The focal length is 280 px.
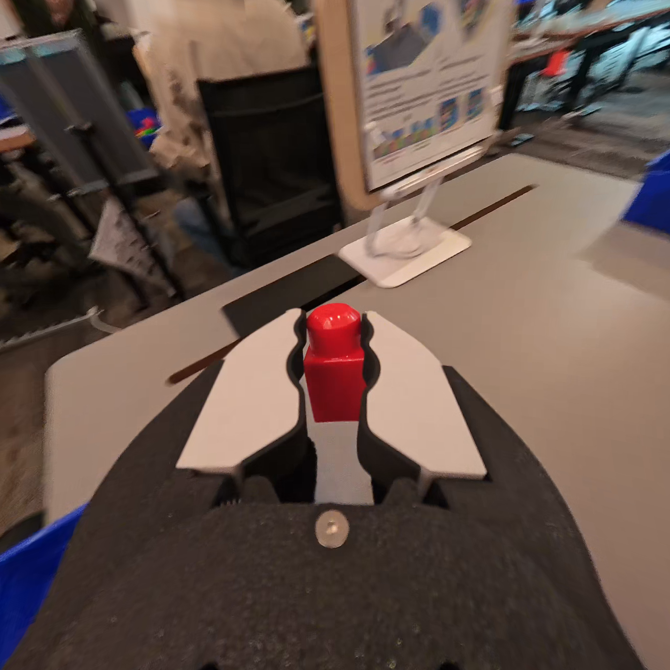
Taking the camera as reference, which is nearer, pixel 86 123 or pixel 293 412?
pixel 293 412

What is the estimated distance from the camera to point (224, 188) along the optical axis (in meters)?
0.906

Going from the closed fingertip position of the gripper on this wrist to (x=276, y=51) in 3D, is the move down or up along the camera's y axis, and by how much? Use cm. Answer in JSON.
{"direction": "up", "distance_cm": 86.1}

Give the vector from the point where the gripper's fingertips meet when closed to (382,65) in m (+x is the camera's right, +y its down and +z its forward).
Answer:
(0.056, -0.300, 0.179)

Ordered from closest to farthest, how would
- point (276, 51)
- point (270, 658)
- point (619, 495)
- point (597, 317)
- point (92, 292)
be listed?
point (270, 658), point (619, 495), point (597, 317), point (276, 51), point (92, 292)

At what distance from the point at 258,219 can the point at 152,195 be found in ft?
8.315

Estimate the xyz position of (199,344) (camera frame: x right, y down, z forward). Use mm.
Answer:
(-221, 16, 458)

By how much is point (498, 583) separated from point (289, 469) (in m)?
0.049

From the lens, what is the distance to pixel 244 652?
37 millimetres

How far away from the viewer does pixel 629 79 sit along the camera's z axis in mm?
3728

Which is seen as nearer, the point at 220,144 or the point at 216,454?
the point at 216,454

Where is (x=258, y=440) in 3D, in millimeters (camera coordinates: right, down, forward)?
(-19, 26, 68)

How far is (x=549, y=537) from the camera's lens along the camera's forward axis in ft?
0.172

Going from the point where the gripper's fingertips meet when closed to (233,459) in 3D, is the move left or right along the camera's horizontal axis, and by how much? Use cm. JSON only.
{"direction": "left", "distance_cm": 2.3}

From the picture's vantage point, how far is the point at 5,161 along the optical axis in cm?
107.4

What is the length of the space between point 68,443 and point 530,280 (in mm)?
734

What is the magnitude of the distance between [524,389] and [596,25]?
353.9 cm

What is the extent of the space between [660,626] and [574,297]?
1.286ft

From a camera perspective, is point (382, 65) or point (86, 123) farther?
point (86, 123)

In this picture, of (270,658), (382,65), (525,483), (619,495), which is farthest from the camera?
(382,65)

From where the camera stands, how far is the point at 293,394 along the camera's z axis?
0.081 m

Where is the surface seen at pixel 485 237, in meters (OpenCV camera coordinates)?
(0.310, -0.202, 0.580)

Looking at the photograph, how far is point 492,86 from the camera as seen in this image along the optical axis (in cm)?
44.0

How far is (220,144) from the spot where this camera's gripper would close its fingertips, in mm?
910

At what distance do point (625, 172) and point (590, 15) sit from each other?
1.624 metres

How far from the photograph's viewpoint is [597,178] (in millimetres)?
702

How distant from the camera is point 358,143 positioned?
35.1cm
